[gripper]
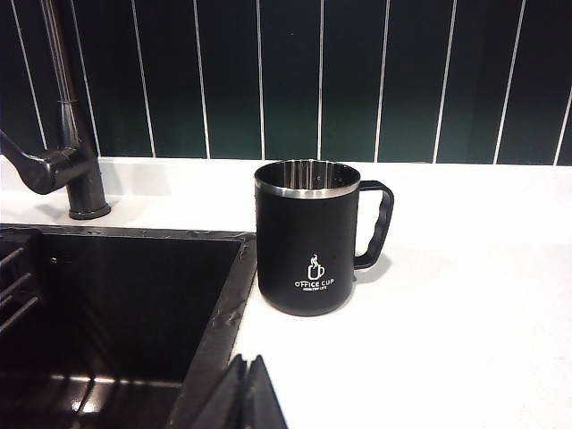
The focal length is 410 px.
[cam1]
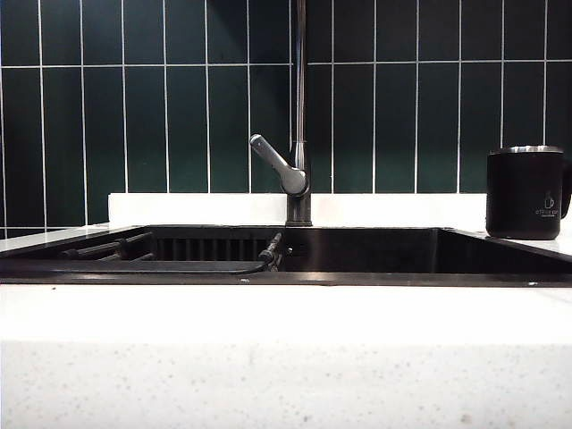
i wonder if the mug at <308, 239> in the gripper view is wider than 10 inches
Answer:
no
